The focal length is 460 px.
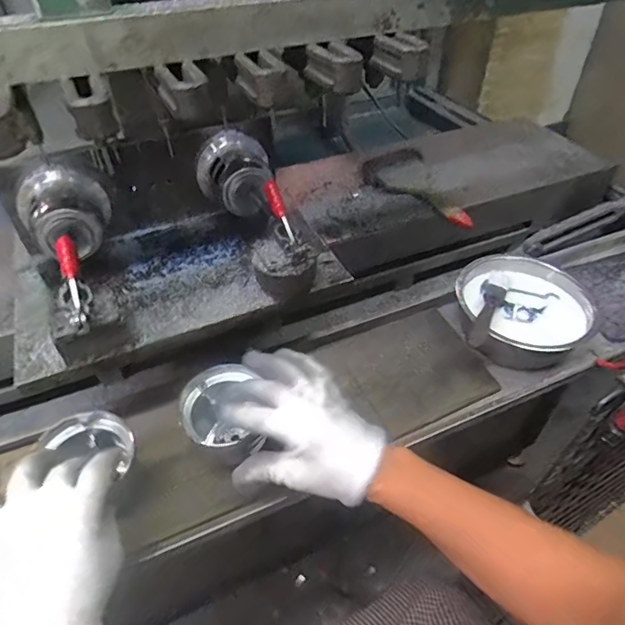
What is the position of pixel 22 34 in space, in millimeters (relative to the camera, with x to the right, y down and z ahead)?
(-201, -193, 320)

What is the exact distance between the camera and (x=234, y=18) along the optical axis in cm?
35.8

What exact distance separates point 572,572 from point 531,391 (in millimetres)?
244

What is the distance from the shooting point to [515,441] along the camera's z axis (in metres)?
1.277

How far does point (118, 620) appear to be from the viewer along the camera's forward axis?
40.24 inches

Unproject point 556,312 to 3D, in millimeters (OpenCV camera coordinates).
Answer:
(317, 1, 599)

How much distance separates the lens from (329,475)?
38.5cm

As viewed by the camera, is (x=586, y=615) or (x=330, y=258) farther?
(x=330, y=258)

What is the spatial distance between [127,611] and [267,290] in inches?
37.47

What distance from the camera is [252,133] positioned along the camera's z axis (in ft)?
1.846

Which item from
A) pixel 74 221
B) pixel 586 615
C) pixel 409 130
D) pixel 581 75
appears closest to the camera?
pixel 586 615

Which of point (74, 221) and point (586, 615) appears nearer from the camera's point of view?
point (586, 615)

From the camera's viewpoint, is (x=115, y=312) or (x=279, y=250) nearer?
(x=115, y=312)

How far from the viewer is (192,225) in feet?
1.966

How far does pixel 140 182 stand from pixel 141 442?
1.013 feet

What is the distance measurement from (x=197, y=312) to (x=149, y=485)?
0.187 meters

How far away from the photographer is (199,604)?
1.077 metres

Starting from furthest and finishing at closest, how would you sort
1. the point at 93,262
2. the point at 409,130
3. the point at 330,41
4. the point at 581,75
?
the point at 581,75
the point at 409,130
the point at 93,262
the point at 330,41

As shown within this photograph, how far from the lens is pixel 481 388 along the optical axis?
1.873 feet

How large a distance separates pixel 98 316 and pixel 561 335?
1.766 ft

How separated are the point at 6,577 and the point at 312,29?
47.6 centimetres

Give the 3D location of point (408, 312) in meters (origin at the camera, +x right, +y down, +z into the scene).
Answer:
(0.133, 0.001, 0.638)

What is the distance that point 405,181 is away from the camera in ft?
2.424
